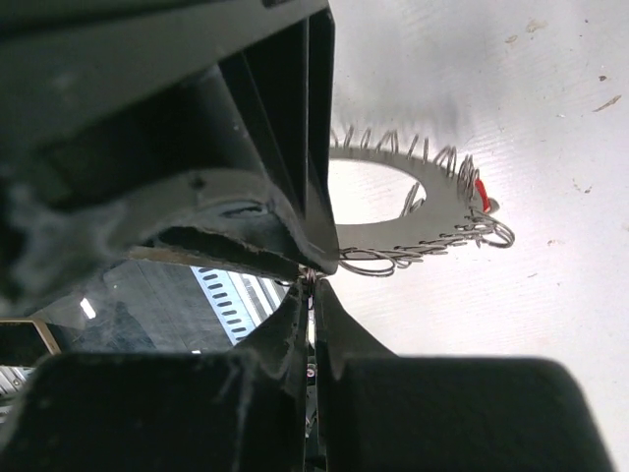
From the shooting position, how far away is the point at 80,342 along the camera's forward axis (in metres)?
0.478

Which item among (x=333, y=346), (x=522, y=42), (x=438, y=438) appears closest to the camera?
(x=438, y=438)

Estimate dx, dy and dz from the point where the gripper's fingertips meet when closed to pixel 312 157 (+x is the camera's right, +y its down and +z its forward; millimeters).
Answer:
(0, -42, -36)

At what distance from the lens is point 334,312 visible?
104 mm

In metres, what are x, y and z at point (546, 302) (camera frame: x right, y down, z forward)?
(0.184, 0.051, 0.301)

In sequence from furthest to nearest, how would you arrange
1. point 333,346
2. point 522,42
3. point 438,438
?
point 522,42, point 333,346, point 438,438

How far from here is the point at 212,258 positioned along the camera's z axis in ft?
0.330

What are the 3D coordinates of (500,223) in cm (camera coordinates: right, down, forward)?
(13.5, -1.1, 27.8)

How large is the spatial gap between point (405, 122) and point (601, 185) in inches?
5.50

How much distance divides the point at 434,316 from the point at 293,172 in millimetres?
273

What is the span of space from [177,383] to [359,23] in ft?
0.906

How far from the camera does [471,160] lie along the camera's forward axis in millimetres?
269

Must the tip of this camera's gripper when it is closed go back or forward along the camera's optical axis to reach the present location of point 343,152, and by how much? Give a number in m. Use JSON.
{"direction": "forward", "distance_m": 0.144}

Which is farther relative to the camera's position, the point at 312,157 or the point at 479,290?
the point at 479,290

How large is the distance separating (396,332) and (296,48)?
0.307 meters

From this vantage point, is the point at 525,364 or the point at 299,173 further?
the point at 299,173

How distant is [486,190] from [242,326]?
0.880 ft

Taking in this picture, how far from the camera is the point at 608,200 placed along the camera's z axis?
0.853 ft

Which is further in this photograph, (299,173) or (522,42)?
(522,42)

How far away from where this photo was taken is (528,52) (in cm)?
23.8

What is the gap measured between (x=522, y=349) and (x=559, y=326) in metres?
0.036

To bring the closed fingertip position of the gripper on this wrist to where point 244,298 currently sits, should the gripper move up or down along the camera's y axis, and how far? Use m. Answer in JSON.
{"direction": "down", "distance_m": 0.042}

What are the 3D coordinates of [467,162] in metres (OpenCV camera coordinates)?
(0.108, -0.054, 0.273)

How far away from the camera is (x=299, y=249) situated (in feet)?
0.321

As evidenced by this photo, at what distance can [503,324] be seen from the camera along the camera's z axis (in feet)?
1.047

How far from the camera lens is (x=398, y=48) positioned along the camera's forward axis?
25.6 cm

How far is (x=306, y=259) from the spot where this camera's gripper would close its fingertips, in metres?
0.046
